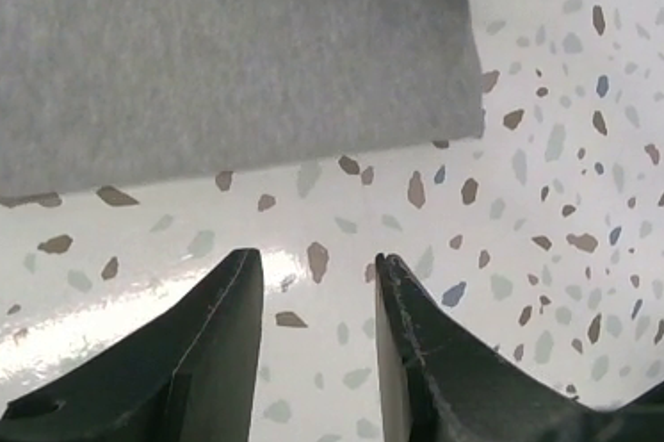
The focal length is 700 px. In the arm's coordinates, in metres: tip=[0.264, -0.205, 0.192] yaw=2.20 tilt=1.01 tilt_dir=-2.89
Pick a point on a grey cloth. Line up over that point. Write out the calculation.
Grey cloth: at (198, 8)
Spot straight below the gripper: (116, 225)
Error right in the picture ≈ 0.034 m
Error up in the picture ≈ 0.100 m
Picture right, in the arm's axes = (cos(yaw), sin(yaw)) = (cos(2.20), sin(2.20)) = (-0.589, 0.808)
Picture up, in the arm's axes = (-sin(yaw), cos(yaw)) = (-0.808, -0.589)
Move = error right · picture right + error up · picture up = 0.034 · (-0.589, 0.808) + 0.100 · (-0.808, -0.589) = (-0.101, -0.031) m
Goal = tip + move = (0.264, -0.205) + (-0.101, -0.031) = (0.163, -0.236) m
Length of the move = √((-0.101)² + (-0.031)²) = 0.106 m
Lined up already (within 0.02 m)? 0.106 ≥ 0.02, so no
